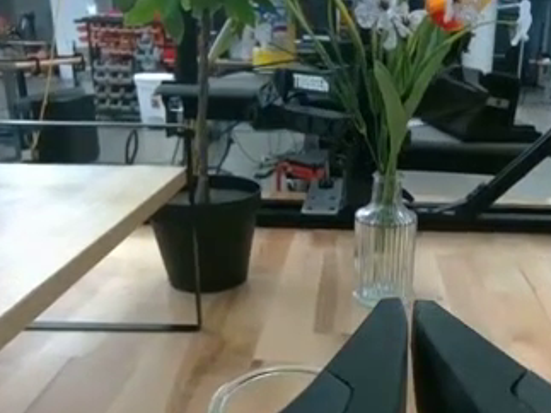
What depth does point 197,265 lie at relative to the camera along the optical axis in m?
0.564

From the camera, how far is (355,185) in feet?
2.414

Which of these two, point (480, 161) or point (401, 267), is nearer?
point (401, 267)

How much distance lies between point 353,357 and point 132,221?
0.311m

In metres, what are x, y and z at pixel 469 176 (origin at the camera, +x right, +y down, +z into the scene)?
(0.361, -0.056, 0.988)

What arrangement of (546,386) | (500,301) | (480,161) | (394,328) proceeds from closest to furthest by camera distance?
(546,386) → (394,328) → (500,301) → (480,161)

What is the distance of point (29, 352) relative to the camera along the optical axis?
486 mm

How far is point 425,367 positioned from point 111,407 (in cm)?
36.7

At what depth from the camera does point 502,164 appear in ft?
3.251

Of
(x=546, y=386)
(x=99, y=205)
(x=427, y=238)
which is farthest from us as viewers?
(x=427, y=238)

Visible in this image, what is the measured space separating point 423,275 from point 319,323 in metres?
0.155

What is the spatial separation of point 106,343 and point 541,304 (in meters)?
0.404

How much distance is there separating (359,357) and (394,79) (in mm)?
461

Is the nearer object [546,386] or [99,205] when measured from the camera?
[546,386]

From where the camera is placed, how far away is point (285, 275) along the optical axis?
611 millimetres

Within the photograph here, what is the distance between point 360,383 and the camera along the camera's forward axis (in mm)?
69

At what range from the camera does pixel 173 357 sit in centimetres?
46.3

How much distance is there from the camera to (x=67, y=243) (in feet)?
1.042

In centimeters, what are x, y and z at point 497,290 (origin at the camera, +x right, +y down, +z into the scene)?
(23.0, 8.8, 54.5)

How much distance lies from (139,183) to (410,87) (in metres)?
0.255

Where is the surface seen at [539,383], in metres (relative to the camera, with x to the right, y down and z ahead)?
(0.034, 0.023, 0.066)

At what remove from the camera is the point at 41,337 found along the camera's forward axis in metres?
0.511
